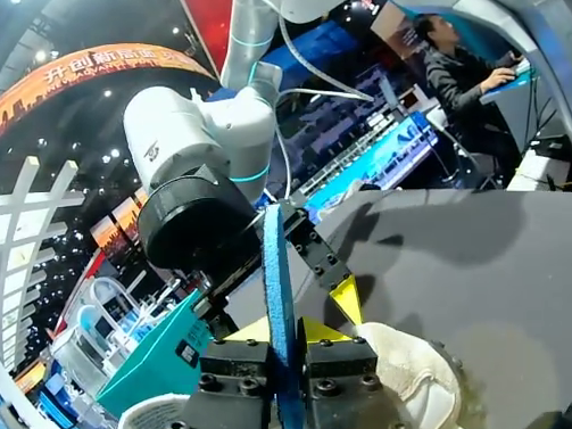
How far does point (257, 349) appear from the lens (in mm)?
79

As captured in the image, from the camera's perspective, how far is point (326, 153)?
2.56m

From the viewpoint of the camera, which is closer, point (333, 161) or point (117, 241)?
point (333, 161)

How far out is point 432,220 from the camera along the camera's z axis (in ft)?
1.12

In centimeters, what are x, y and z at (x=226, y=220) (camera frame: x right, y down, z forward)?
(-4.2, 0.4, 16.8)

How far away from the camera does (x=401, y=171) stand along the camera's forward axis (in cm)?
230.1

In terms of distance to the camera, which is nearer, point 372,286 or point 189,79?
point 372,286

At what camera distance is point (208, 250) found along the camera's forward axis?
178 millimetres

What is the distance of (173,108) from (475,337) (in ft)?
1.26

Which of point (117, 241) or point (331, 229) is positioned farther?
point (117, 241)

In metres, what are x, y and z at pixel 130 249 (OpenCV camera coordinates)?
(-3.721, 0.772, 4.825)

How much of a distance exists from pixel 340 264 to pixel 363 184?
1742 millimetres

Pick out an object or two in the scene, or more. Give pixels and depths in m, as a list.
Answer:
- insole [280,287]: 0.095 m

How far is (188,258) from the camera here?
0.17 m

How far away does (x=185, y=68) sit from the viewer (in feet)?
13.21

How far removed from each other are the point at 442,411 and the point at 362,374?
5.5 centimetres

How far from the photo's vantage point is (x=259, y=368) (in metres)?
0.07
